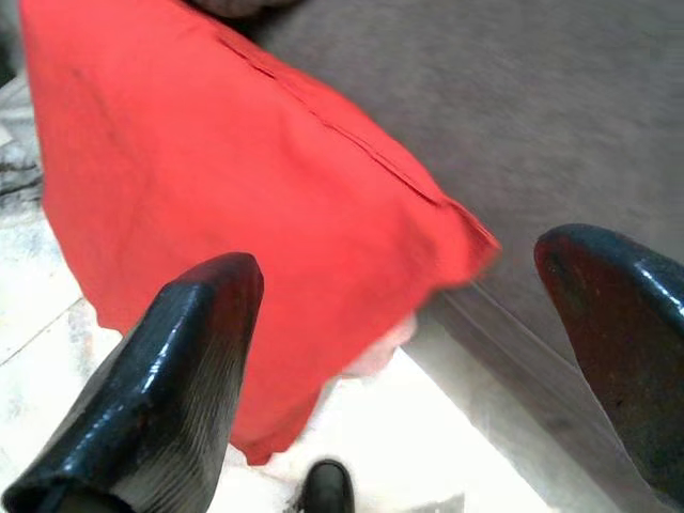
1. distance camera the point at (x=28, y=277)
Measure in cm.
74.5
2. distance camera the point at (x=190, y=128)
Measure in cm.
25.8
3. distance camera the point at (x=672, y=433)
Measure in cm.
6.6
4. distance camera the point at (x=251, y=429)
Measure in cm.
42.9
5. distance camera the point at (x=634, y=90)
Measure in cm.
25.6
